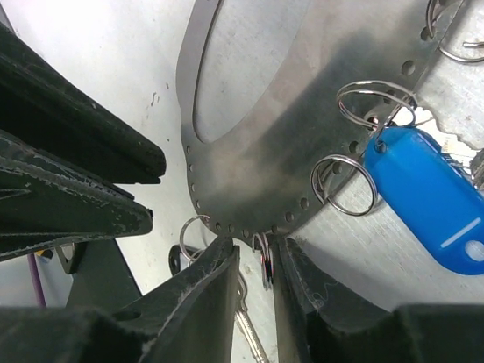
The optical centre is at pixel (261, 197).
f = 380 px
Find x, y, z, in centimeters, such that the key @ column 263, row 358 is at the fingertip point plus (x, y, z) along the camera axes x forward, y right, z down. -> 1.9, 0.4, 5.3
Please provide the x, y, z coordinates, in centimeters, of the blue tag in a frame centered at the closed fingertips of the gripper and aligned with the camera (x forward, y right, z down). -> -4.4, 5.3, -1.5
